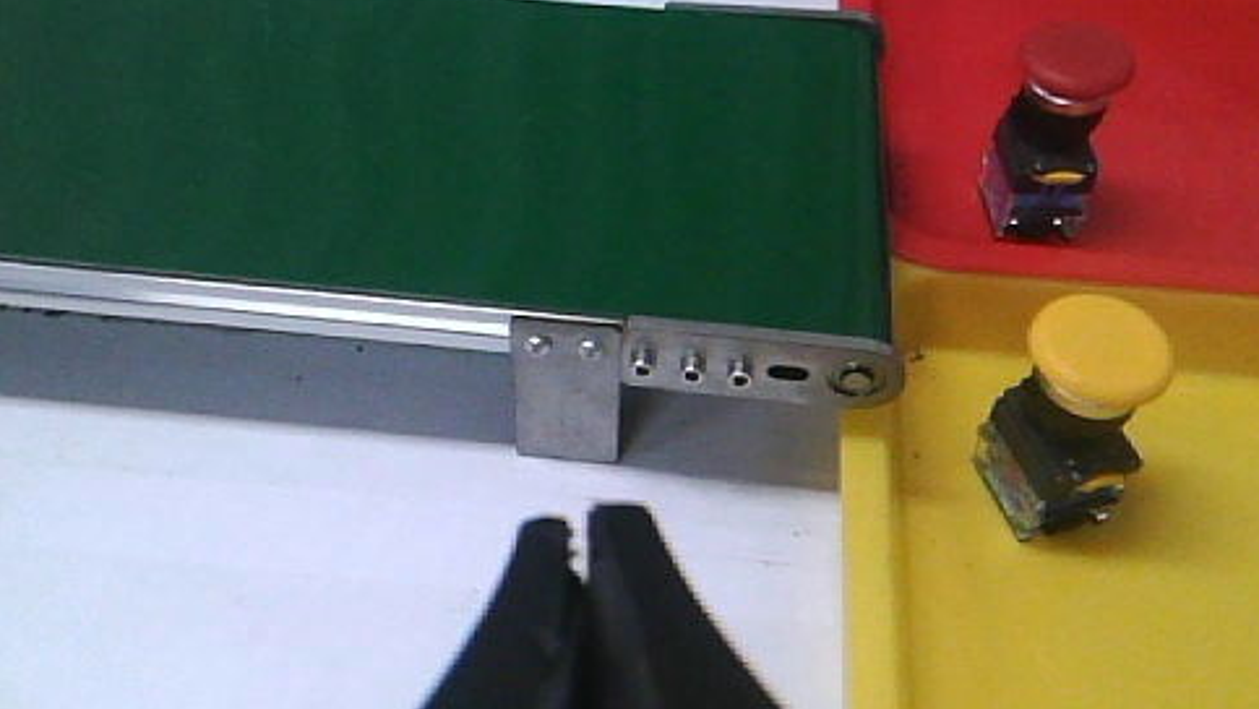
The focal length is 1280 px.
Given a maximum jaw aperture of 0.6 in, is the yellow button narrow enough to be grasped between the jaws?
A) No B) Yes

A

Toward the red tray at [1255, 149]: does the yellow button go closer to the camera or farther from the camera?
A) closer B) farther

B

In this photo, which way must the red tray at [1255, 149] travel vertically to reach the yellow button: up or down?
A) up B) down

B

